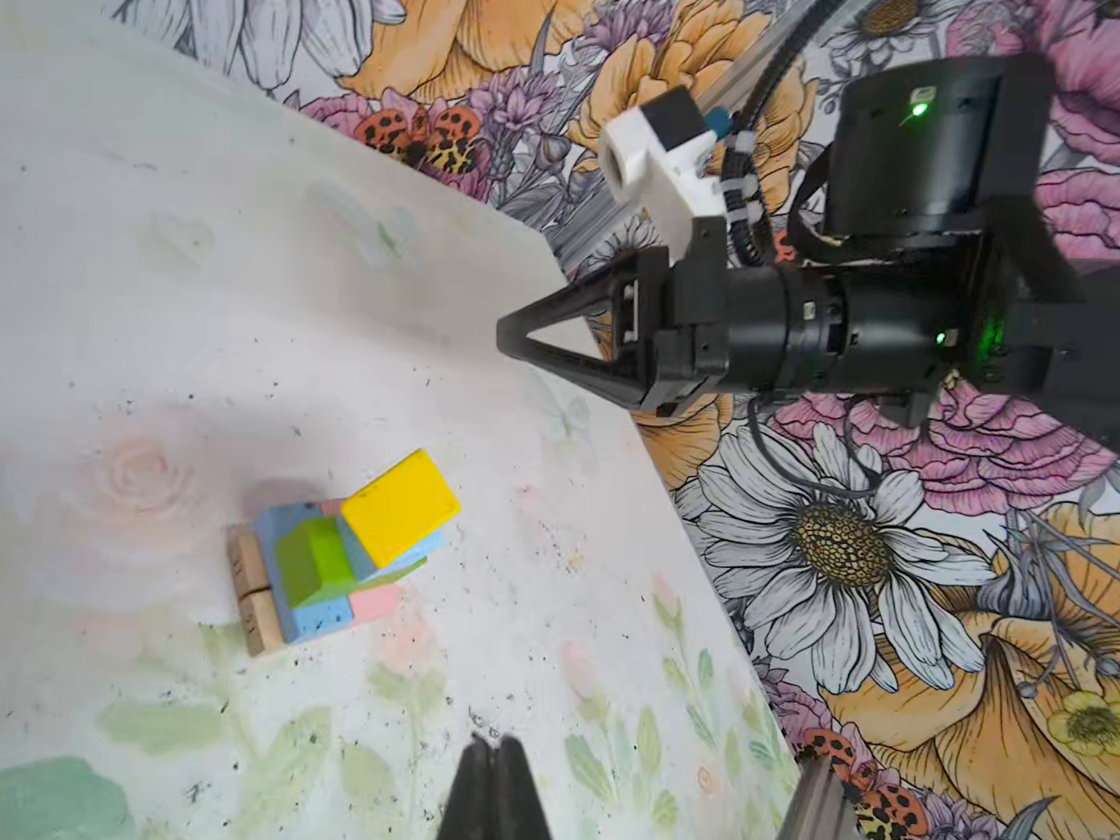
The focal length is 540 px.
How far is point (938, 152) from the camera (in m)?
0.21
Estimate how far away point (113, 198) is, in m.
0.31
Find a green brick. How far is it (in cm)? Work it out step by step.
Pixel: (312, 556)
Edges: (302, 521), (324, 600)
Span in pixels = √((324 - 302)² + (600 - 521)²) = 82 px
True span ≈ 3.3 cm
Depth = focal length · true span / span in pixels = 540 · 3.3 / 82 = 21.7 cm
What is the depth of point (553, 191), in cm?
73.9
